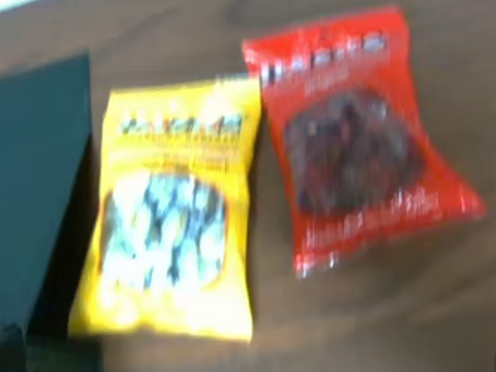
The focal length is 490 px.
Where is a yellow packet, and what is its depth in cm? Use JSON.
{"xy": [164, 268], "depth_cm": 28.9}
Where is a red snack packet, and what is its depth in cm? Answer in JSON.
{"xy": [376, 188], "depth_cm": 27.9}
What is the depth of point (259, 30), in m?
0.376
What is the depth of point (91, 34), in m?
0.406
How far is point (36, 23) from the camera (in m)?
0.424
